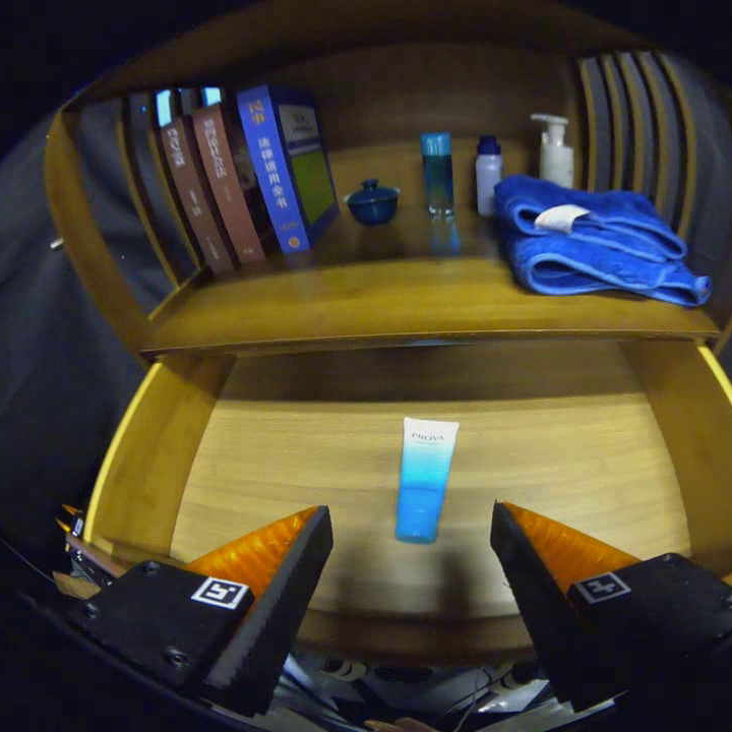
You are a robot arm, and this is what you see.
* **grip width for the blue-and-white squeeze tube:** 3.9cm.
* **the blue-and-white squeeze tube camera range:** 25.3cm.
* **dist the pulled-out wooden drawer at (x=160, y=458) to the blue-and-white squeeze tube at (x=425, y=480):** 25.0cm.
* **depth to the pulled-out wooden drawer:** 24.1cm.
